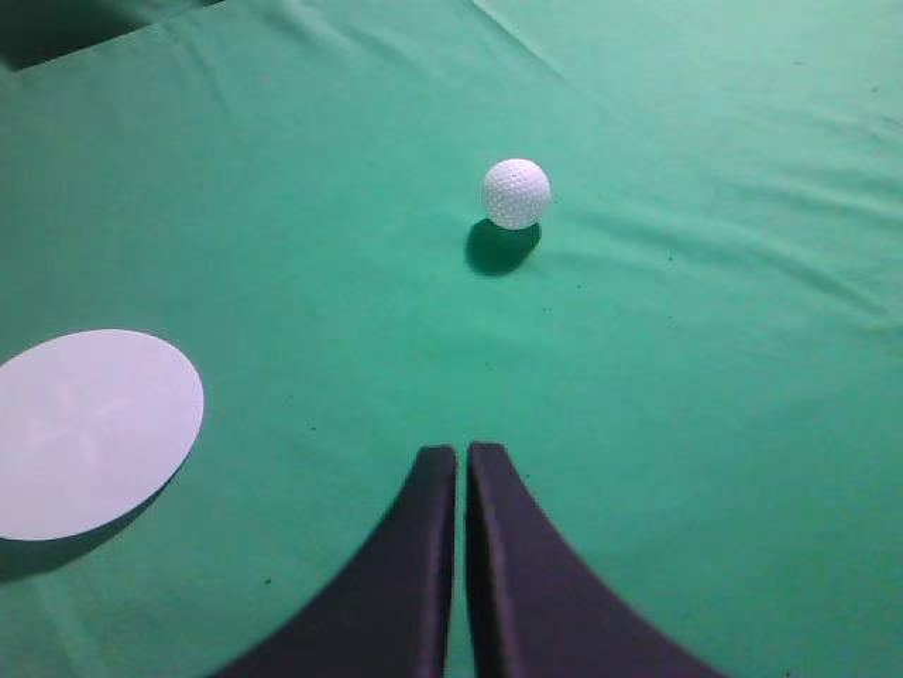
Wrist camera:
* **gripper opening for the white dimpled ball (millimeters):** 37
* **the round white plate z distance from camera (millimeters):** 346
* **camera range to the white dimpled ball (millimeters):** 374
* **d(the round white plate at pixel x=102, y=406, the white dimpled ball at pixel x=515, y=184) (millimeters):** 239
